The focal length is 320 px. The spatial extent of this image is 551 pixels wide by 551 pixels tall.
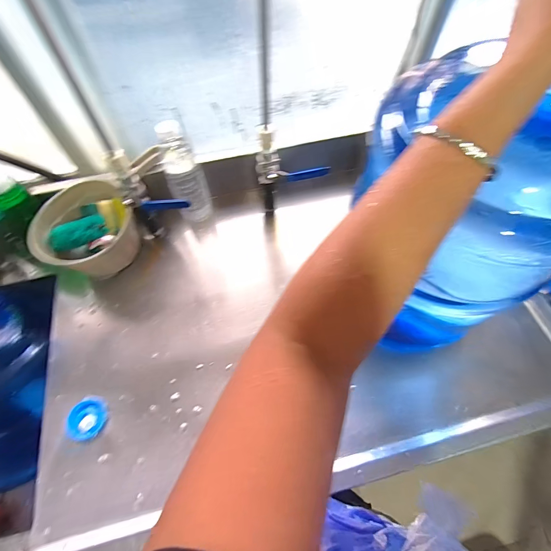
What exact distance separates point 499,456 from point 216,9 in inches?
65.19

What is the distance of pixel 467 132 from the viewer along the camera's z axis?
0.633 feet

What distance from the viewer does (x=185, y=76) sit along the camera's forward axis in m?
0.586

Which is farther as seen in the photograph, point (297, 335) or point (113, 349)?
point (113, 349)

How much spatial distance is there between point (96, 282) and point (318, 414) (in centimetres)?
59.2

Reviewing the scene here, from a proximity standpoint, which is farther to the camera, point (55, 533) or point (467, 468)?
point (467, 468)

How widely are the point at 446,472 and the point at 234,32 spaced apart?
5.045 feet

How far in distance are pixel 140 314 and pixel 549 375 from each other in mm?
724

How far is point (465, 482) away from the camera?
1.204 meters

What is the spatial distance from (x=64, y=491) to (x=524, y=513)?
4.900 feet

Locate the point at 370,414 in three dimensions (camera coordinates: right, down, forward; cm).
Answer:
(15.2, 22.1, 50.2)

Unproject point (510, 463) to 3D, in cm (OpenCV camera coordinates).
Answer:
(90.2, 71.9, 120.8)

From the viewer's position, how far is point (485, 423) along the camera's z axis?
0.488 meters

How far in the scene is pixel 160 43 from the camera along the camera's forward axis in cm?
54.0

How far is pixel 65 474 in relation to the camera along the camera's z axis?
0.477 m

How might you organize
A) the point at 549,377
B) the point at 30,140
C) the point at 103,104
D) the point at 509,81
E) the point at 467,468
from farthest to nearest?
1. the point at 467,468
2. the point at 30,140
3. the point at 103,104
4. the point at 549,377
5. the point at 509,81

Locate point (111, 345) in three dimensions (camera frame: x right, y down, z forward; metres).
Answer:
(-0.295, 0.126, 0.567)

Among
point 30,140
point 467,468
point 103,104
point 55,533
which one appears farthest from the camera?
point 467,468

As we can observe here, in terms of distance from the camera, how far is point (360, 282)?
0.646 feet

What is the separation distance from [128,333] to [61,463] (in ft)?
0.700

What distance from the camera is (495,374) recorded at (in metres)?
0.542

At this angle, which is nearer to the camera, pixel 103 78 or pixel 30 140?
pixel 103 78

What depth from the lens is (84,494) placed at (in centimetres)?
46.7
